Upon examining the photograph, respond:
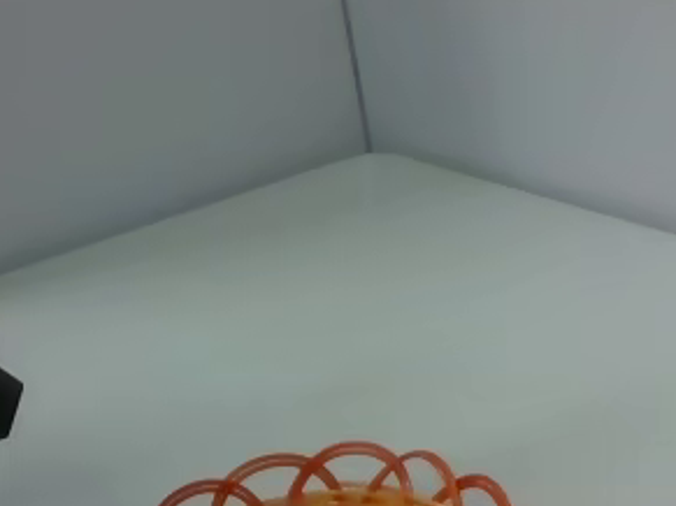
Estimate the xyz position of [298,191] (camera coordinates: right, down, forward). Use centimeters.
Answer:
(-2.5, -4.0, 91.1)

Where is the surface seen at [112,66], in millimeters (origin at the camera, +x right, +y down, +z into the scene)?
(-140, -116, 873)

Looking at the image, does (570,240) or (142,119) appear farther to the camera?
(142,119)

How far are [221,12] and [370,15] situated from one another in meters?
0.095

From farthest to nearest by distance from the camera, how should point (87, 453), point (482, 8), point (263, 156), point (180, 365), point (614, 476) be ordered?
point (263, 156), point (482, 8), point (180, 365), point (87, 453), point (614, 476)

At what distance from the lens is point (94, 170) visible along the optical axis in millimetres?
886

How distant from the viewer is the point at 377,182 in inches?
35.20

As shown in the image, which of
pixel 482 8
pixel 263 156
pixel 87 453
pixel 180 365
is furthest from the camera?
pixel 263 156

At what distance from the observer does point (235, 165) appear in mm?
929

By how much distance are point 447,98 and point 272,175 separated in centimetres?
13.7

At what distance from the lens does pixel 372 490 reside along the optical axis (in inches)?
18.26

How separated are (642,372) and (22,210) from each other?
438 millimetres

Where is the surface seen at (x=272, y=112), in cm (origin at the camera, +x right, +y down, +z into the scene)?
(-4.3, -9.2, 93.0)

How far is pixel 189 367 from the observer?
0.674m

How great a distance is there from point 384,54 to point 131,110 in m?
0.166

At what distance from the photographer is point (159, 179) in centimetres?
90.8

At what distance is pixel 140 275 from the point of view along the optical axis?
81.7 centimetres

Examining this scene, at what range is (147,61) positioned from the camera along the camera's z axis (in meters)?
0.883

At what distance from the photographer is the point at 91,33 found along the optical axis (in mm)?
862

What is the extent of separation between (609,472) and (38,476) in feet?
0.787

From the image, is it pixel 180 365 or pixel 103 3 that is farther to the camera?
pixel 103 3

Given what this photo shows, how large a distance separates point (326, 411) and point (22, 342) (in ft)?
0.736
